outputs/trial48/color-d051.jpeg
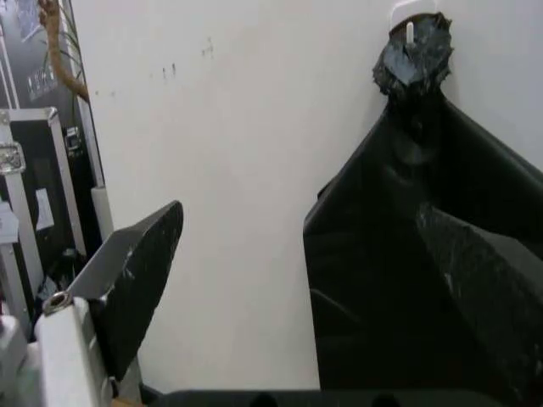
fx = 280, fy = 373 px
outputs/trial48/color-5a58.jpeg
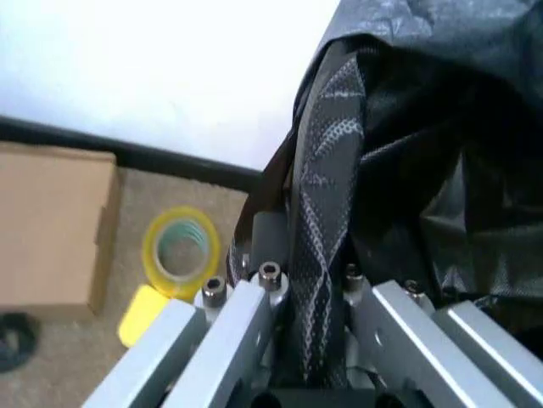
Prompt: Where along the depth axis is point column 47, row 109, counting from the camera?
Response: Maybe 17.7 inches.

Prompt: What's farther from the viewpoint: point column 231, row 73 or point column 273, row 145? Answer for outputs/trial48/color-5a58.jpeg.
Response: Point column 273, row 145 is the farther one.

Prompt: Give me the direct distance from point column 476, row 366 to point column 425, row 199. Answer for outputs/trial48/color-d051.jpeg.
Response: About 5.8 inches.

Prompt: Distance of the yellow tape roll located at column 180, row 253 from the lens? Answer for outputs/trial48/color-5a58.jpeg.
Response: 18.4 inches, roughly.

